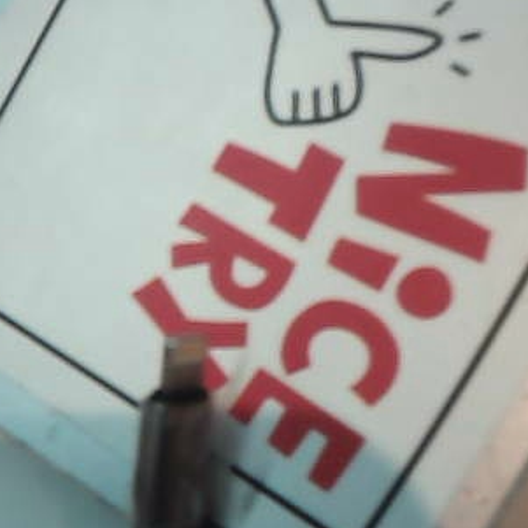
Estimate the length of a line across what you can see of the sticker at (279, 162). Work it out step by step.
True span ≈ 8.4 cm
Opposite edges: (9, 15), (521, 294)
Span in pixels = √((521 − 9)² + (294 − 15)²) = 583 px
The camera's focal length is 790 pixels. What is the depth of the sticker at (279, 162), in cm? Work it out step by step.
Distance = focal length × true span ÷ span in pixels = 790 × 8.4 ÷ 583 = 11.4 cm
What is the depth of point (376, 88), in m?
0.106
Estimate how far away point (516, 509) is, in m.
0.111
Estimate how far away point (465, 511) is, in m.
0.097
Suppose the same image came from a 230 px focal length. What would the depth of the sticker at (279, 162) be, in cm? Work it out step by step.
Distance = focal length × true span ÷ span in pixels = 230 × 8.4 ÷ 583 = 3.3 cm
